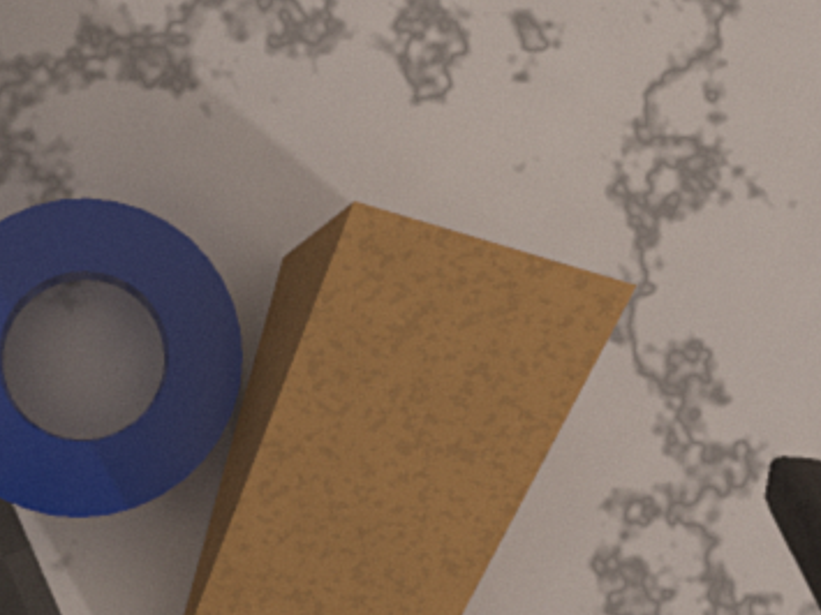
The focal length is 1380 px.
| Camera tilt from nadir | 14° |
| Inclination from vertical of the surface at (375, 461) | 50° |
